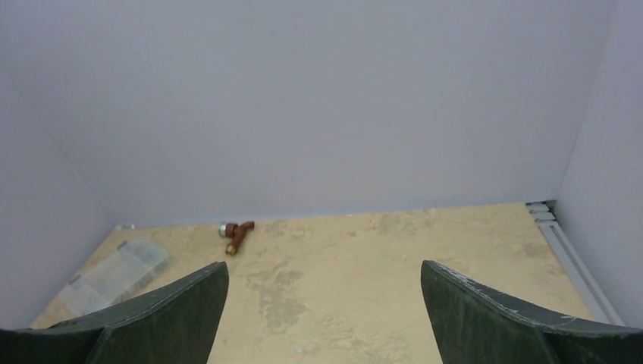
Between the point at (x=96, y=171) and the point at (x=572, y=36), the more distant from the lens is the point at (x=96, y=171).
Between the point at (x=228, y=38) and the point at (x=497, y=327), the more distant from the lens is the point at (x=228, y=38).
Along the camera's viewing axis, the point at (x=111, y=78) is 700 millimeters out.
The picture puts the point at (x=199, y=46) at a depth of 640 millimeters.
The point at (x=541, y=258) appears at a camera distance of 629 millimeters.
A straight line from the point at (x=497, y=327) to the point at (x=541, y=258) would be 672 millimeters long.
